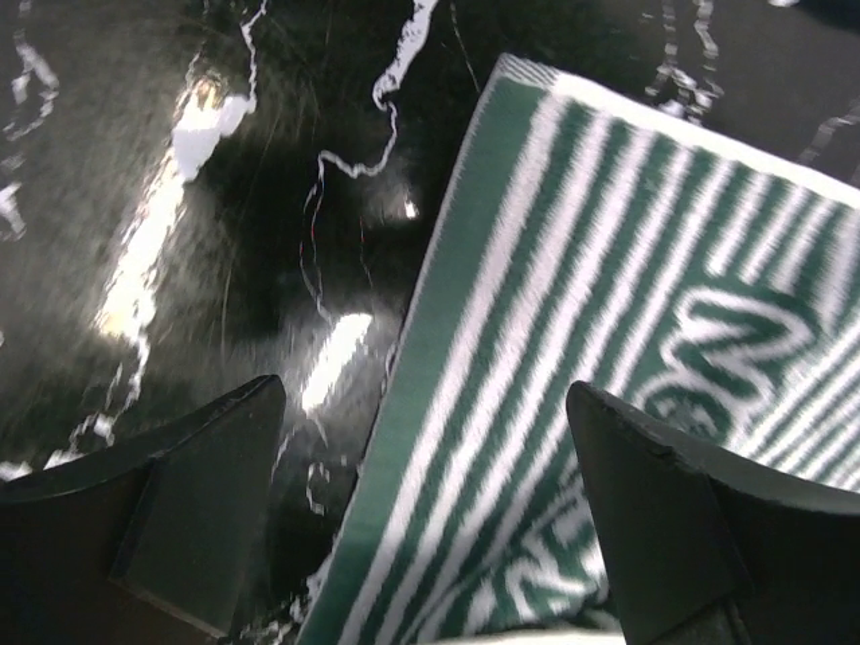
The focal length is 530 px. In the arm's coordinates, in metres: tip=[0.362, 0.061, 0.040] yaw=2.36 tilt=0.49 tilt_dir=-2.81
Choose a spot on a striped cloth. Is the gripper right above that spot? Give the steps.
Striped cloth: pixel (622, 249)
Where the gripper would land: (405, 347)
Error right in the image ~ 0.074 m
Error up in the image ~ 0.030 m
Image right, in the arm's axes = (cos(yaw), sin(yaw)) = (cos(2.36), sin(2.36)) = (-0.710, 0.704)
Image up, in the arm's axes = (-sin(yaw), cos(yaw)) = (-0.704, -0.710)
Move = error right * image right + error up * image up = 0.074 * (-0.710, 0.704) + 0.030 * (-0.704, -0.710) = (-0.074, 0.031) m
Goal = tip + move = (0.362, 0.061) + (-0.074, 0.031) = (0.288, 0.092) m
Length of the move = sqrt((-0.074)**2 + 0.031**2) = 0.080 m
Lined up (within 0.02 m)? 0.080 >= 0.02, so no
